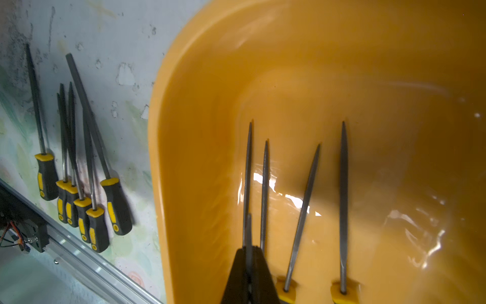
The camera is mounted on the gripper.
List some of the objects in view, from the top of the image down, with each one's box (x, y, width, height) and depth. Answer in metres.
black yellow handled file: [35, 153, 23, 48], 0.220 m
black yellow handled file: [100, 178, 32, 57], 0.188 m
black yellow handled file: [56, 180, 14, 43], 0.214 m
black yellow handled file: [66, 184, 13, 43], 0.211 m
black yellow handled file: [74, 197, 18, 46], 0.210 m
black yellow handled file: [86, 206, 23, 47], 0.218 m

